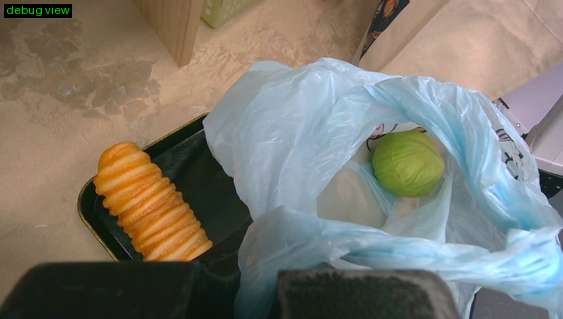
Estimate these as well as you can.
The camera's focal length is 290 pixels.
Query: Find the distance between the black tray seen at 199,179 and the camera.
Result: The black tray seen at 199,179 appears at a camera distance of 13.0 in.
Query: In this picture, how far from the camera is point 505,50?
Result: The z-distance from the camera to point 505,50 is 12.6 in.
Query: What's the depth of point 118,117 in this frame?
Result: In camera coordinates, point 118,117 has a depth of 12.3 in.
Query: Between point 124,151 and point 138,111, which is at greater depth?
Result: For point 124,151 versus point 138,111, the deeper object is point 138,111.
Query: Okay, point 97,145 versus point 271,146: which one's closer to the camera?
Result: Of point 97,145 and point 271,146, the one in front from the camera's view is point 271,146.
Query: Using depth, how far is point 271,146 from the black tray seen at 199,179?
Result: The distance of point 271,146 from the black tray seen at 199,179 is about 9.3 in.
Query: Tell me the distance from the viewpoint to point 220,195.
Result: Relative to the camera, point 220,195 sits at a depth of 13.2 in.
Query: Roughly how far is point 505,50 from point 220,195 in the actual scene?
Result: Measured in 3D, the distance from point 505,50 to point 220,195 is 14.4 in.
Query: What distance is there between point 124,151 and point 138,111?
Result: Going straight from point 124,151 to point 138,111 covers 3.4 in.
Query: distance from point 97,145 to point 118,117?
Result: The distance separating point 97,145 and point 118,117 is roughly 1.5 in.
